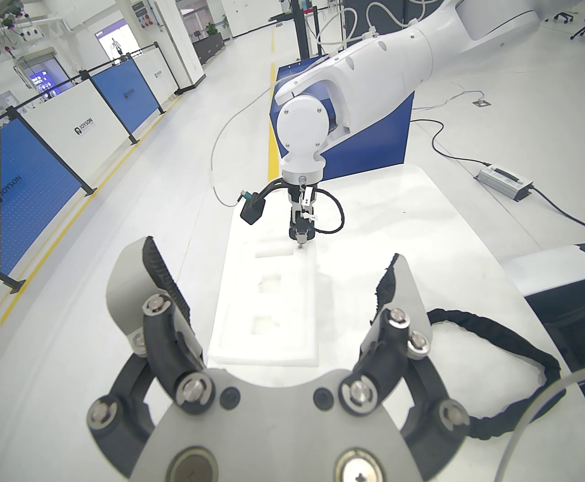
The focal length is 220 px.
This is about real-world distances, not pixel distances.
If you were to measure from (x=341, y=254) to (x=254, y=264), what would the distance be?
0.685 ft

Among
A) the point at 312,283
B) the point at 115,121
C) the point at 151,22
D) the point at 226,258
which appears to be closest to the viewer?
the point at 312,283

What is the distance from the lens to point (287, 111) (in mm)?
296

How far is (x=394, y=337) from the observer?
7.7 centimetres

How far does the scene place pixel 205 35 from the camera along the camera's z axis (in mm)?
5954

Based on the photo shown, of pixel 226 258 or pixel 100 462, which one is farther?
pixel 100 462

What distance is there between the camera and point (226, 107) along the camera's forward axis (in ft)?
11.766

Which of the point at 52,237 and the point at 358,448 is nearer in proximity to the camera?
the point at 358,448

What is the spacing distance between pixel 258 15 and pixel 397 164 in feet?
25.592

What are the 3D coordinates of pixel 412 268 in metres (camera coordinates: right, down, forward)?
(0.277, 0.049, 0.449)

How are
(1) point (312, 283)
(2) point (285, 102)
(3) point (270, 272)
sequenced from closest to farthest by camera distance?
(2) point (285, 102), (1) point (312, 283), (3) point (270, 272)

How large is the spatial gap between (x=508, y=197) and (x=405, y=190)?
115.3cm

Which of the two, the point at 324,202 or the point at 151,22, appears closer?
the point at 324,202

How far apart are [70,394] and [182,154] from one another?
2.656m

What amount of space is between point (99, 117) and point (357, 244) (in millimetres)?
4309

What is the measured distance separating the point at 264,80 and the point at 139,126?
2.501 m

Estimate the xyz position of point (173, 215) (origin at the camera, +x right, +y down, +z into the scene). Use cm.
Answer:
(-94.5, -25.8, 191.9)

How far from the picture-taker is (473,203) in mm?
1231

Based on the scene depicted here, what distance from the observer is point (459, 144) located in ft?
5.211

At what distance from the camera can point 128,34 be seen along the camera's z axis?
13.675ft

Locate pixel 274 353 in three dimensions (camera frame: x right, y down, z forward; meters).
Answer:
(-0.009, 0.186, 0.372)

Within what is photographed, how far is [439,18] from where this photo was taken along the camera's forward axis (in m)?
0.246

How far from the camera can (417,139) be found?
5.757 ft
